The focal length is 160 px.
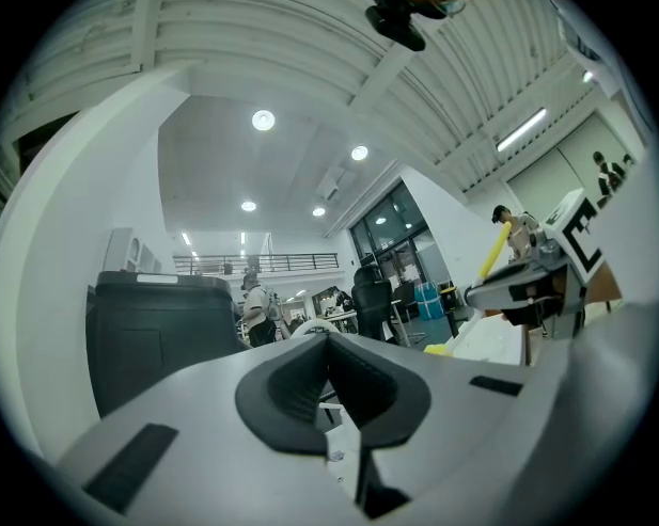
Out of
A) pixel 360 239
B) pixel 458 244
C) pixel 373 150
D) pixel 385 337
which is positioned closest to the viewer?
pixel 385 337

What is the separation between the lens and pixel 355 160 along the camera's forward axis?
4411mm

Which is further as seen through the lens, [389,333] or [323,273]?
[323,273]

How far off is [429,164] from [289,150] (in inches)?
138.16

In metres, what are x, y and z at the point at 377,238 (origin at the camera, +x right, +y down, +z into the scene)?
(1.860, -0.946, 6.031)

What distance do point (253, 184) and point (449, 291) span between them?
631.5 centimetres

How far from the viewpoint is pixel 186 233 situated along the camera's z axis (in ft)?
15.50

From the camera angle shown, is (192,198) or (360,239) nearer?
(192,198)

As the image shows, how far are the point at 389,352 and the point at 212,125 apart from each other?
486.8 centimetres

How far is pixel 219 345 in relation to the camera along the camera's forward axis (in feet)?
1.46

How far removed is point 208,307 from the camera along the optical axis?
0.47 metres

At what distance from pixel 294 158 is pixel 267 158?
75.1 cm

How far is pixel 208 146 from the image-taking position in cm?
287.7

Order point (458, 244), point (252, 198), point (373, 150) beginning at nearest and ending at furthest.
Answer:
point (458, 244)
point (373, 150)
point (252, 198)

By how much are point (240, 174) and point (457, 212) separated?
606.4 centimetres

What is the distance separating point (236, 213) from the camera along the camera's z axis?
203.37 inches

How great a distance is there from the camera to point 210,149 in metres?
2.98

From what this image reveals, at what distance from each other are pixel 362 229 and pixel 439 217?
320.3cm

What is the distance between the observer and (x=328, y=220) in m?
6.95

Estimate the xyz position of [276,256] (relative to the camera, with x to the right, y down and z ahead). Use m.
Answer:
(-2.114, -0.248, 6.160)

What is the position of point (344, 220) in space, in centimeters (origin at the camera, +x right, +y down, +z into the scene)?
(63.4, -180.7, 661.7)

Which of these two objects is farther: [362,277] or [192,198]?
[192,198]

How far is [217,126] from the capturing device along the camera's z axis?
99.48 inches
